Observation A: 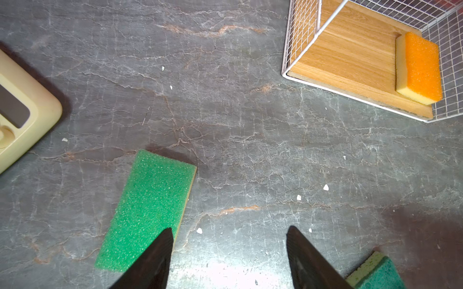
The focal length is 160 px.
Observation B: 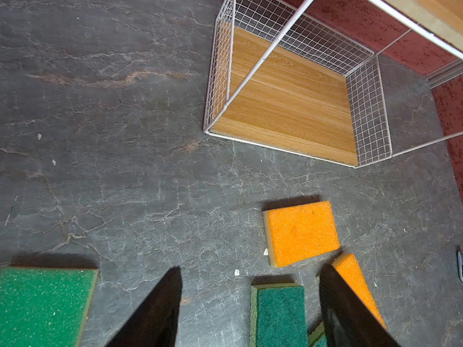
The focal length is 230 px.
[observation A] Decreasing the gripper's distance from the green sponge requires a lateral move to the left.
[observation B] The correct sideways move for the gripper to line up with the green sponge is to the left.
